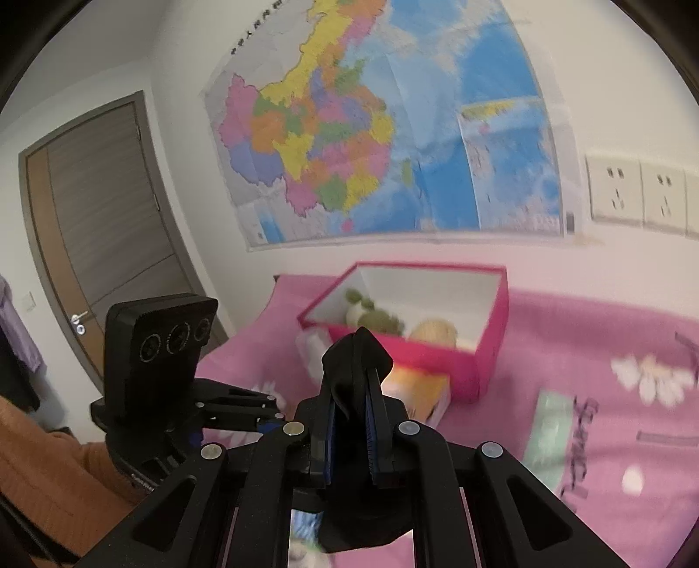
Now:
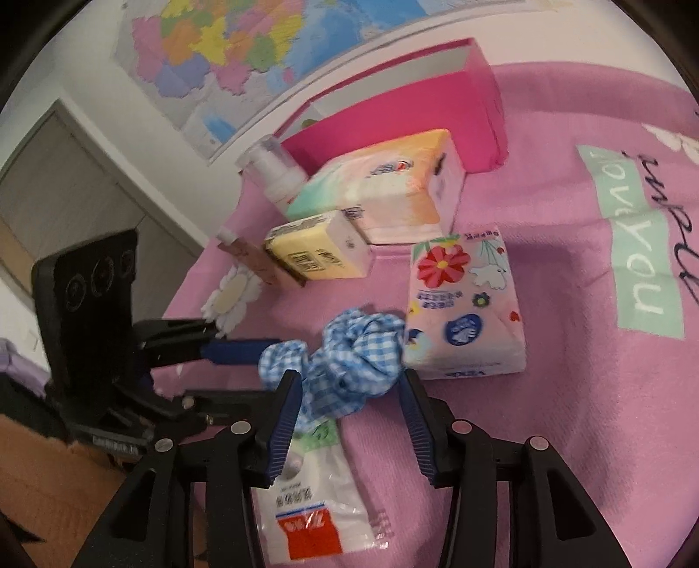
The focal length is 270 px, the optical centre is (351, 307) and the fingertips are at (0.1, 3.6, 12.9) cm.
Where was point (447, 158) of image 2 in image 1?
[440, 401]
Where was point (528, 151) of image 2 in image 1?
[504, 387]
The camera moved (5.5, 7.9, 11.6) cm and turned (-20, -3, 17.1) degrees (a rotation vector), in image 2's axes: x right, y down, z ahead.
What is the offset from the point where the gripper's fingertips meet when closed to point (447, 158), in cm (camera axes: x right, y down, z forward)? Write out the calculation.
In image 1: (440, 401)
Lens distortion: too large to triangulate
Estimated depth ≈ 16.3 cm
Right of the camera ≈ 6.8 cm
Down from the camera ≈ -10.7 cm
From the fingertips = (right, down, depth) - fingertips = (6.8, -10.7, 16.3) - (0.1, 3.6, 12.9) = (6.7, -14.3, 3.4) cm
If I closed now, would that point be between the fingertips? no
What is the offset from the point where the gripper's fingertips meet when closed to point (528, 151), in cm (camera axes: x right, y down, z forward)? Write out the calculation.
In image 1: (504, 387)
Lens distortion: too large to triangulate
Estimated depth ≈ 17.1 cm
Right of the camera ≈ 15.8 cm
Down from the camera ≈ -13.9 cm
From the fingertips = (right, down, depth) - fingertips = (15.8, -13.9, 17.1) - (0.1, 3.6, 12.9) = (15.7, -17.5, 4.2) cm
If I closed now, would that point be between the fingertips? no
